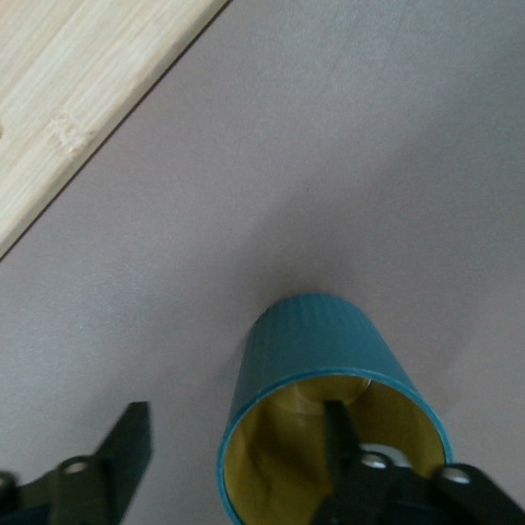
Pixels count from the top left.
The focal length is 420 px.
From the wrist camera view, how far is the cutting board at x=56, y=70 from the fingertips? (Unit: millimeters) 175
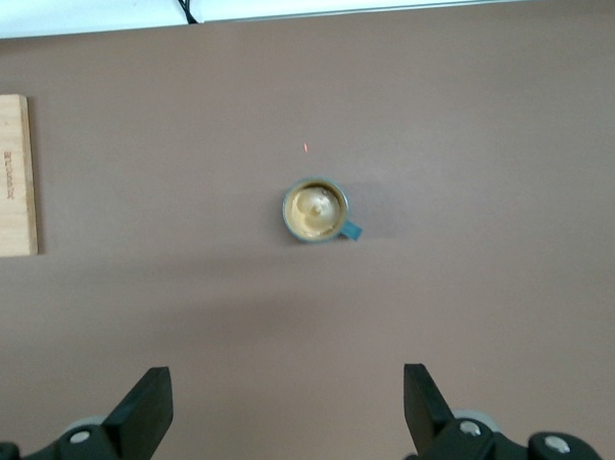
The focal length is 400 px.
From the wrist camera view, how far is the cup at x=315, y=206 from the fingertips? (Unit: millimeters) 431
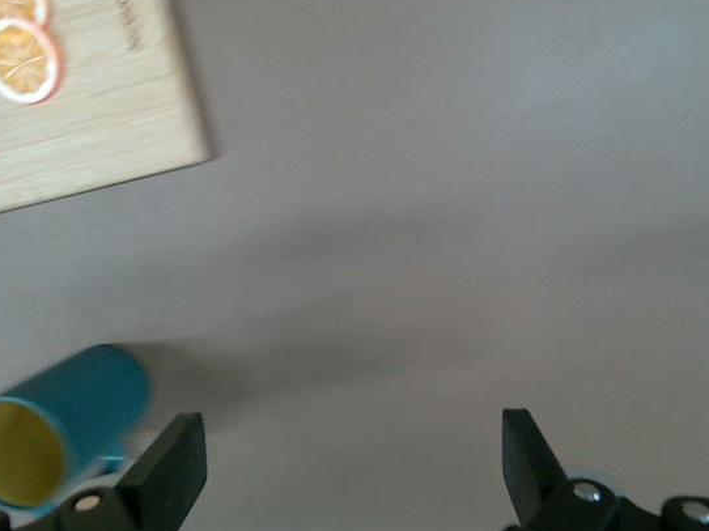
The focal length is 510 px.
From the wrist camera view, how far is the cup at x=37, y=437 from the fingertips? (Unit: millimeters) 340
